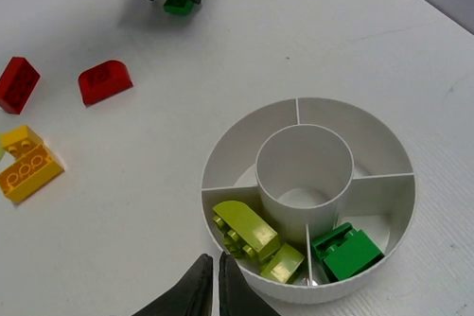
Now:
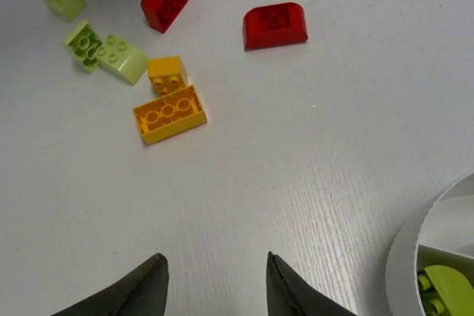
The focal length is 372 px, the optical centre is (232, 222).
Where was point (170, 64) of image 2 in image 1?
[19, 132]
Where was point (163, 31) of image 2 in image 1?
[18, 113]
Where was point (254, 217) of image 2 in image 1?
[115, 233]
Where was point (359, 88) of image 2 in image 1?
[180, 106]
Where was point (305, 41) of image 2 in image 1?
[131, 85]
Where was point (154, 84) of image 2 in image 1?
[11, 152]
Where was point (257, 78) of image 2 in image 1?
[99, 124]
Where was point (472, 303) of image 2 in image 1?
[255, 221]
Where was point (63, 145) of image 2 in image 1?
out of view
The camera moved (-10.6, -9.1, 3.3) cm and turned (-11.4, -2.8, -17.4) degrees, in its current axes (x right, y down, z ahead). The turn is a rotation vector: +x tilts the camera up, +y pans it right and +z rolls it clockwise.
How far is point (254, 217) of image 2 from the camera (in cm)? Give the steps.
Same point in image 1: (115, 233)
Lens distortion: small
With the camera's turn undone = (115, 233) rotated by (11.4, 2.8, 17.4) degrees = (145, 126)
Disparity in x = 145 - 254 = -109 px
Pixels from centre = 145 - 232 = -87 px
Depth = (focal length × move right - pixels from centre × move ahead) / disparity = (372 × (-10.6) - (-87) × 3.3) / (-109) = (-3943.2 - (-287.1)) / (-109) = -3656.1 / (-109) = 33.5 cm
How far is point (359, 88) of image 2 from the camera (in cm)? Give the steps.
Same point in image 1: (180, 106)
Lens distortion: small
With the camera's turn undone = (180, 106) rotated by (11.4, 2.8, 17.4) degrees = (246, 11)
Disparity in x = 246 - 359 = -113 px
Pixels from centre = 246 - 232 = 14 px
Depth = (focal length × move right - pixels from centre × move ahead) / disparity = (372 × (-10.6) - 14 × 3.3) / (-113) = (-3943.2 - 46.2) / (-113) = -3989.4 / (-113) = 35.3 cm
